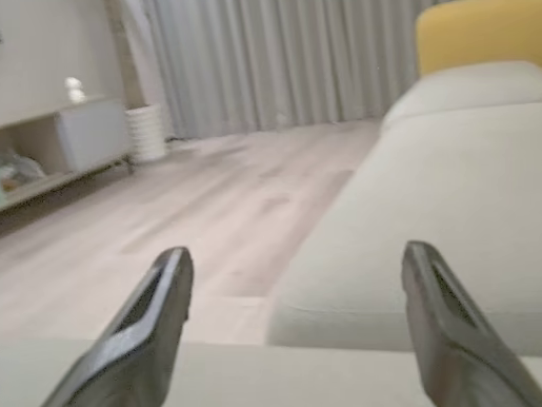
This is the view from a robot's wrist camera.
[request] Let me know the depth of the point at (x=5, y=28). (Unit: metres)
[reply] Roughly 2.89 metres.
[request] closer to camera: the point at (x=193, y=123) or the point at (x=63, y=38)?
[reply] The point at (x=63, y=38).
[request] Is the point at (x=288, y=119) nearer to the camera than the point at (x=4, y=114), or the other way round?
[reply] The point at (x=4, y=114).
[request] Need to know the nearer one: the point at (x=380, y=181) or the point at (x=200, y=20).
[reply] The point at (x=380, y=181).
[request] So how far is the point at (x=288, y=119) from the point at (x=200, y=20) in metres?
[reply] Roughly 0.99 metres.
